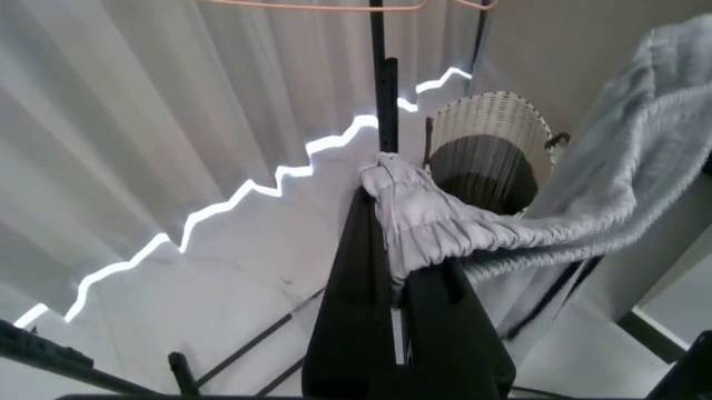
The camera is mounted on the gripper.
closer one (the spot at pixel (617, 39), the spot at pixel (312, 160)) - The spot at pixel (617, 39).
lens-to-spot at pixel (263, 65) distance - 1.22 metres.
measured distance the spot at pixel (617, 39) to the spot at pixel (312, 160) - 1.20 metres.
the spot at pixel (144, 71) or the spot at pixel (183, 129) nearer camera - The spot at pixel (144, 71).
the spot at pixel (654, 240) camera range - 1.21 metres.
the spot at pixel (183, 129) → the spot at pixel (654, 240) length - 1.63 metres.
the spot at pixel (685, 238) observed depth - 1.21 metres.
